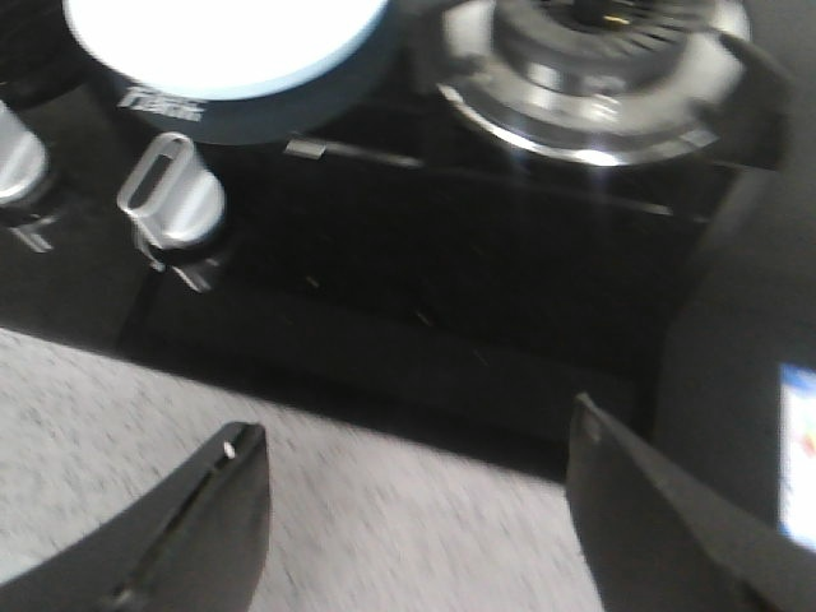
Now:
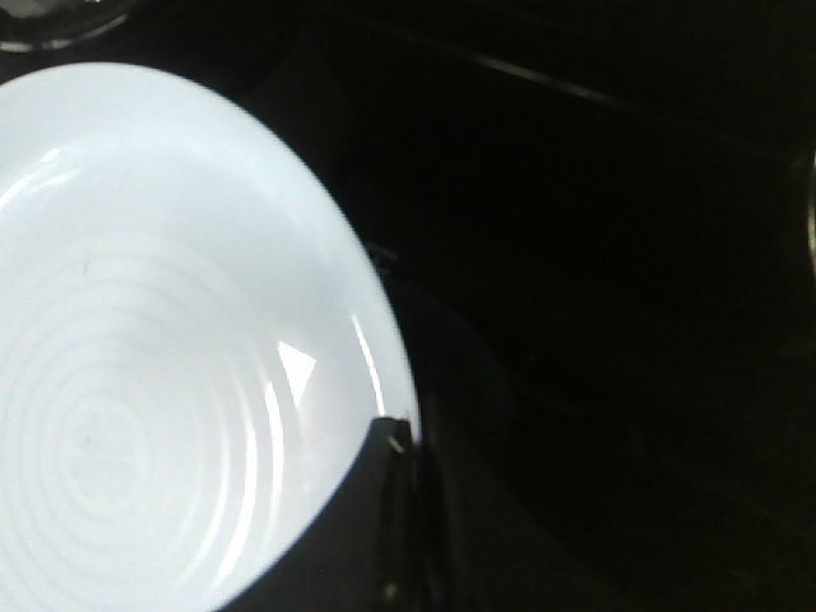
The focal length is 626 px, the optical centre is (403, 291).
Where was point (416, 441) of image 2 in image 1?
on the gripper
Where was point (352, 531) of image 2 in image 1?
on the gripper
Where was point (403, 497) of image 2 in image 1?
on the gripper
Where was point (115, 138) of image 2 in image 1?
out of view
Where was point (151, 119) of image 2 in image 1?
out of view
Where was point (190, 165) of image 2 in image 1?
out of view
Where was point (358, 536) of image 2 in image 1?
on the gripper
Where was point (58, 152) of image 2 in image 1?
out of view
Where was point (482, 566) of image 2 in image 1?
on the gripper
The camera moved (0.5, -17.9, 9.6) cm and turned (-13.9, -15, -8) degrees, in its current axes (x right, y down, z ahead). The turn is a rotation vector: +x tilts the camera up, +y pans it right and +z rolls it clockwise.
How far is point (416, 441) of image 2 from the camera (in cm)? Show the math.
Same point in image 1: it moves with the camera, so can't triangulate
Depth ≈ 10.2 cm
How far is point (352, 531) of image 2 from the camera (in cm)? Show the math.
Same point in image 1: it moves with the camera, so can't triangulate
Depth ≈ 7.7 cm
